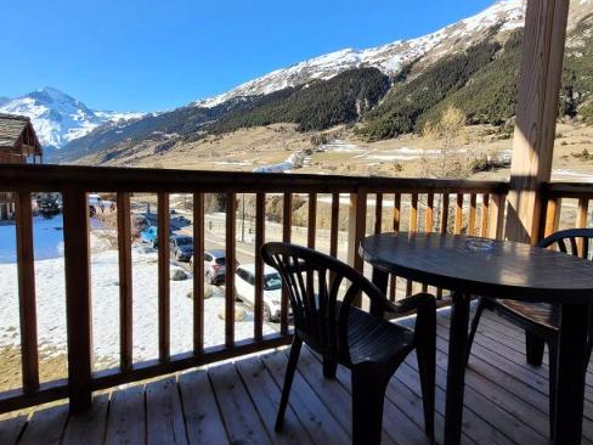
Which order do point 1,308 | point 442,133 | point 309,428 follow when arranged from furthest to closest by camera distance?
1. point 442,133
2. point 1,308
3. point 309,428

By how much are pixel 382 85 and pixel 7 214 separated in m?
47.5

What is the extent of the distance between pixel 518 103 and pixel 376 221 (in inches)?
52.3

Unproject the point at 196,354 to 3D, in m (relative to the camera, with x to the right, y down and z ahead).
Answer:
(-0.49, 0.64, 1.73)

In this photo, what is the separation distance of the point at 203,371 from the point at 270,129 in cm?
4510

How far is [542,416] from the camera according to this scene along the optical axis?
149 centimetres

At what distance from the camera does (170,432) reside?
52.9 inches

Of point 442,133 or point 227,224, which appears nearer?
point 227,224

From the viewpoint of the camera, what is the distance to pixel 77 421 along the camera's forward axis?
1.39 meters

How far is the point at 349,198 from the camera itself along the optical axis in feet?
6.75

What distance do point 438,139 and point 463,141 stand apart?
1.90 m

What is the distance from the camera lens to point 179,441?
1294 mm

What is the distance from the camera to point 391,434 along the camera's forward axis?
4.45ft

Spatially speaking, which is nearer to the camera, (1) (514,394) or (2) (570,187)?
(1) (514,394)

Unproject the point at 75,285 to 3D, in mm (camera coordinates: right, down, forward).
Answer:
(-875, 245, 1389)

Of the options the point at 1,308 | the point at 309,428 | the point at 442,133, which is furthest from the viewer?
the point at 442,133

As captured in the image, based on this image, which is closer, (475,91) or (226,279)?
(226,279)

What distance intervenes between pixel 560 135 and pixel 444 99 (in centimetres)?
1419

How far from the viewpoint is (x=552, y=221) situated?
2.43m

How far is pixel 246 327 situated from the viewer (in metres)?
6.42

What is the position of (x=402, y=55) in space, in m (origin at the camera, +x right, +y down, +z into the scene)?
(18.84, -29.75, 61.12)

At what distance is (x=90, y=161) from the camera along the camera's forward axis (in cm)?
4857

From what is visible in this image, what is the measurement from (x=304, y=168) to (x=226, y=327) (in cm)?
2479
